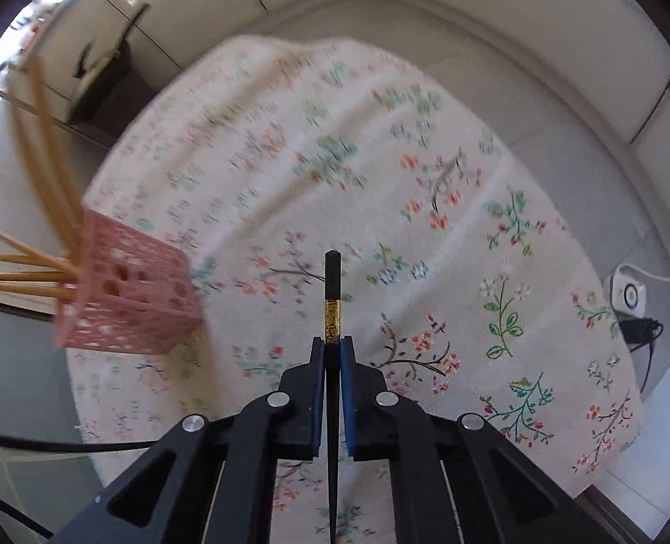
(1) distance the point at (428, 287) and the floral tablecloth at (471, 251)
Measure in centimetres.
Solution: 3.3
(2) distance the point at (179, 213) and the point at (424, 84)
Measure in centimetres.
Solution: 24.5
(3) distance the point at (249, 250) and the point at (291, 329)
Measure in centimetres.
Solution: 6.4
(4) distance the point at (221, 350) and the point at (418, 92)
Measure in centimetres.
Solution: 24.5
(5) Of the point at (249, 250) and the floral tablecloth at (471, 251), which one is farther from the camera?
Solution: point at (249, 250)
